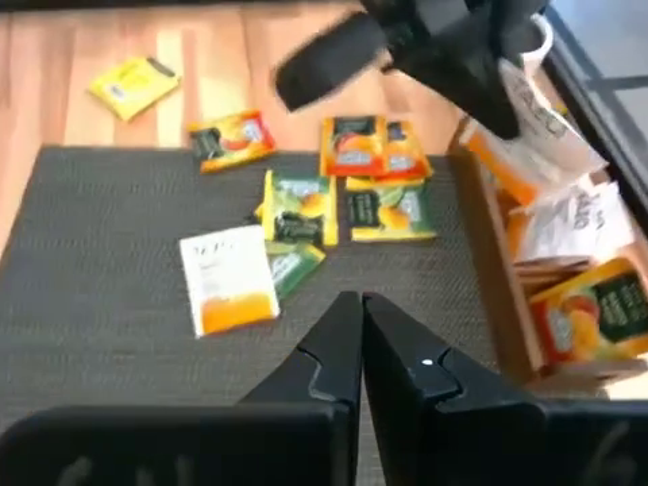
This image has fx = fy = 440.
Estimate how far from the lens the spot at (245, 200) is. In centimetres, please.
The depth is 40.0 centimetres.
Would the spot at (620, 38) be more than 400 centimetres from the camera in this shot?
No
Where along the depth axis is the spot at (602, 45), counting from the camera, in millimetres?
1935 millimetres from the camera.
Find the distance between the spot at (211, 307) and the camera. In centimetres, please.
The depth is 34.6 centimetres.
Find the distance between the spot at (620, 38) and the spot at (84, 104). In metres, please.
Roughly 2.352 metres in a straight line.
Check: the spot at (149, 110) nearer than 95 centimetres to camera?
Yes
